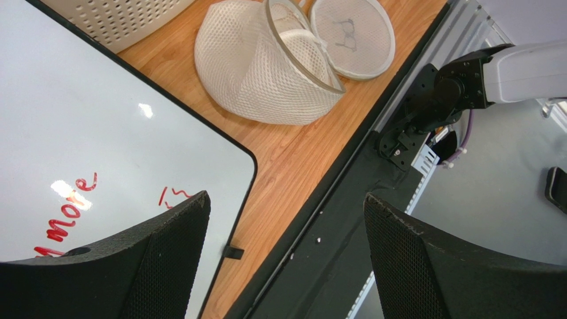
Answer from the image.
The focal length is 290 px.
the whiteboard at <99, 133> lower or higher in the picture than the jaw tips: higher
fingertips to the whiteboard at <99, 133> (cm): 16
